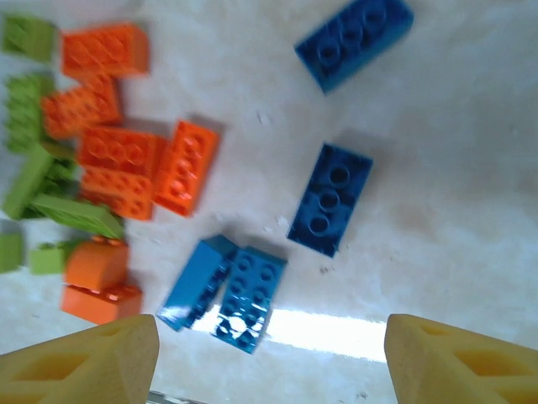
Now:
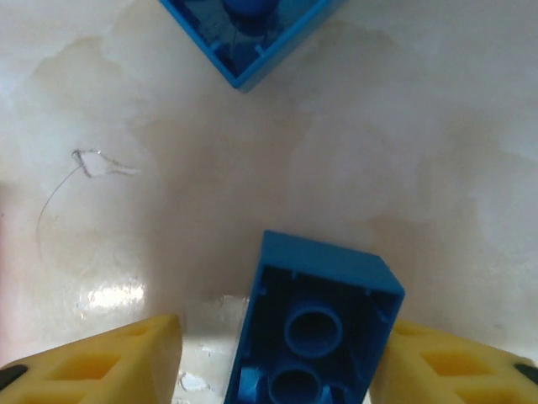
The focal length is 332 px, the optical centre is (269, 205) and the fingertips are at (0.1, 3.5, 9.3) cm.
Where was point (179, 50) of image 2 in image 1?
[304, 81]
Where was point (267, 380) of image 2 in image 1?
[318, 198]
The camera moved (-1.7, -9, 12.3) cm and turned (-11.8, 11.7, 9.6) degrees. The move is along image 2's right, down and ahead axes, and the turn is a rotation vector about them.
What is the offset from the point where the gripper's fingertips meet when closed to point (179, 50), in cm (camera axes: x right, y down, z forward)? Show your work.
In image 1: (304, 81)
Lens distortion: small
Corrected for the turn = (304, 81) rotated by (11.8, -11.7, -9.6) degrees = (206, -4)
Disparity in y = -4 - 50 = -54 px
Pixels from centre = -4 - 205 = -209 px
Depth = (focal length × move down - pixels from centre × move ahead) / disparity = (332 × (-9) - (-209) × 12.3) / (-54) = (-2988 - (-2570.7)) / (-54) = -417.3 / (-54) = 7.7 cm
Right of the camera = (x - centre x) × depth / focal length = (179 - 269) × 7.7 / 332 = -2.1 cm
Down from the camera = (y - centre y) × depth / focal length = (50 - 205) × 7.7 / 332 = -3.6 cm
Offset = (right, down, depth) - fingertips = (-2.1, -3.6, 7.7) - (0.1, 3.5, 9.3) = (-2.2, -7.1, -1.6) cm
Would closing now pinch that exact spot? no
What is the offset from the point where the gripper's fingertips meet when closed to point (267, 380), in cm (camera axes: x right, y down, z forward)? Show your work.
In image 1: (318, 198)
Lens distortion: small
Corrected for the turn = (318, 198) rotated by (11.8, -11.7, -9.6) degrees = (243, 126)
Disparity in y = 126 - 380 = -254 px
Pixels from centre = 126 - 205 = -79 px
Depth = (focal length × move down - pixels from centre × move ahead) / disparity = (332 × (-9) - (-79) × 12.3) / (-254) = (-2988 - (-971.7)) / (-254) = -2016.3 / (-254) = 7.9 cm
Right of the camera = (x - centre x) × depth / focal length = (267 - 269) × 7.9 / 332 = 0.0 cm
Down from the camera = (y - centre y) × depth / focal length = (380 - 205) × 7.9 / 332 = 4.2 cm
Offset = (right, down, depth) - fingertips = (0.0, 4.2, 7.9) - (0.1, 3.5, 9.3) = (-0.1, 0.7, -1.4) cm
Would closing now pinch that exact spot? yes
